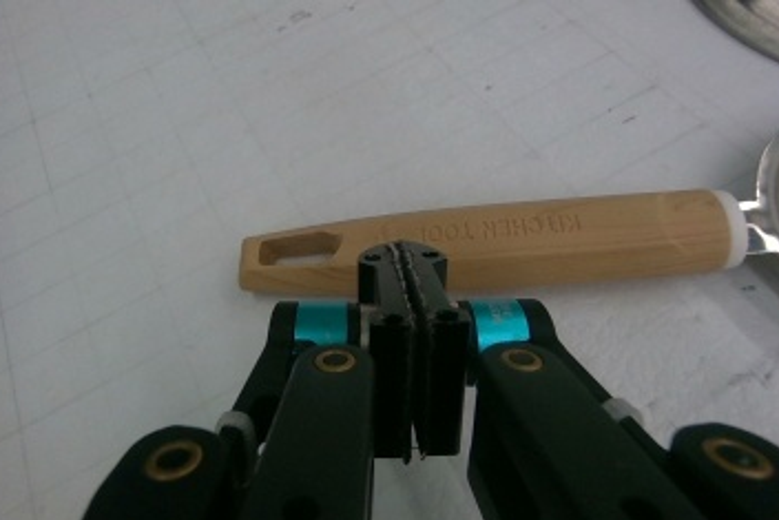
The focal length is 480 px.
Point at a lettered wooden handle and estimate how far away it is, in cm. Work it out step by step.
Position in the image: (669, 233)
Edge pixels: (240, 266), (744, 228)
Size in the image = √((744 - 240)² + (266 - 228)²) = 505 px
Real size ≈ 12.0 cm
Depth = focal length × real size / size in the image = 480 × 12.0 / 505 = 11.4 cm
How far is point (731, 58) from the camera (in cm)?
15.4
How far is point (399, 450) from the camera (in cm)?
7.8
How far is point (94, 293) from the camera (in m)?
0.141
